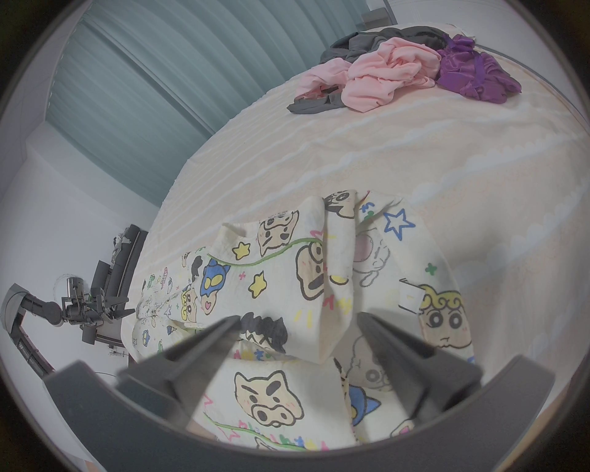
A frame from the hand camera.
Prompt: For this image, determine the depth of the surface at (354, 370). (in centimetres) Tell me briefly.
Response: The surface at (354, 370) lies at roughly 8.5 centimetres from the camera.

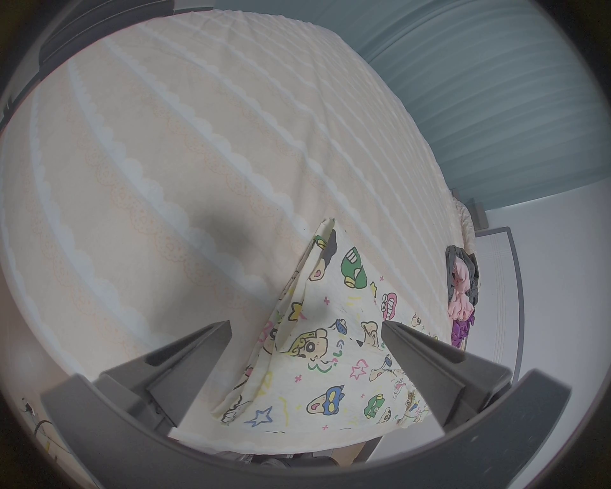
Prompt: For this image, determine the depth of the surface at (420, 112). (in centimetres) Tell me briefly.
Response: The surface at (420, 112) lies at roughly 88.5 centimetres from the camera.

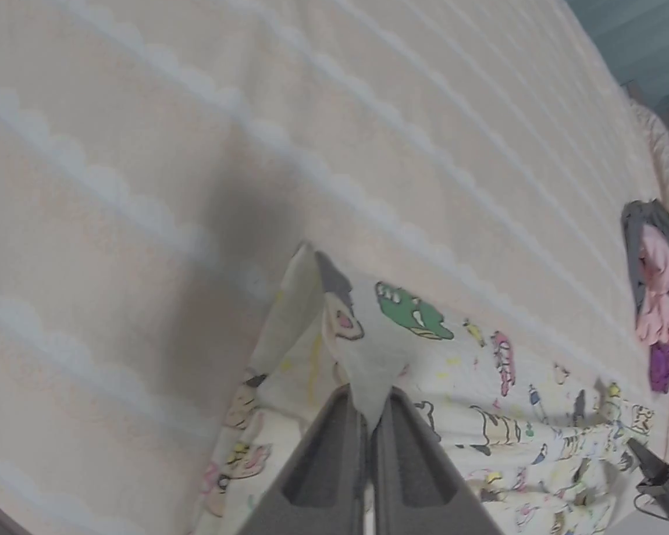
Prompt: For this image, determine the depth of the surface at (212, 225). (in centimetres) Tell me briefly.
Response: The surface at (212, 225) lies at roughly 15.0 centimetres from the camera.

